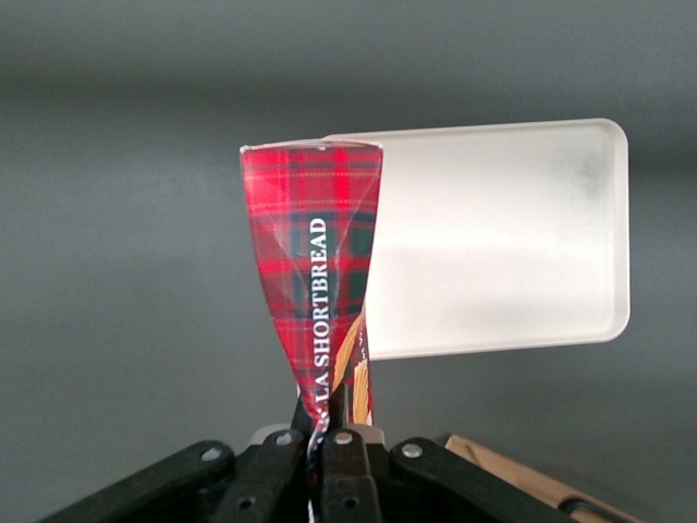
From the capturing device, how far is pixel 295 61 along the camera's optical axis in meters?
0.49

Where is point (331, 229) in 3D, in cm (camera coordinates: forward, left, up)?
(12.0, 0.6, 1.1)

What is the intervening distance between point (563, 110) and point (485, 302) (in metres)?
0.24

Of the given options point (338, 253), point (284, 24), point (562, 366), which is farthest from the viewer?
point (562, 366)

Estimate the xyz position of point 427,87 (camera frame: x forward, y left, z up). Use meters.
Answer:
(0.492, -0.088, 0.210)

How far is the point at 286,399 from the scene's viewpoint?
52.4 cm

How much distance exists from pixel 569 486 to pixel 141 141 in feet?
2.23

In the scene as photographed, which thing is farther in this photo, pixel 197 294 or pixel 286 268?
pixel 197 294

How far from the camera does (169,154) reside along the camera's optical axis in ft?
1.62

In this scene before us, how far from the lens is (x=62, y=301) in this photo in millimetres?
509

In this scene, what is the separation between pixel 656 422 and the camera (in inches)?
20.99

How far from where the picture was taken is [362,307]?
12.6 centimetres

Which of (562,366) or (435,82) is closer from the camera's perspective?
(435,82)

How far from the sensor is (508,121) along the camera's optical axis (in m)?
0.50

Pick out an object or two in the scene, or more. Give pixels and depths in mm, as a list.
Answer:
- red cookie box (314, 274): 120 mm

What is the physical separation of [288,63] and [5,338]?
47.5 cm

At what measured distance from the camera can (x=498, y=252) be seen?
0.51 metres

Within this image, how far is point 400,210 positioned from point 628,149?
0.930ft
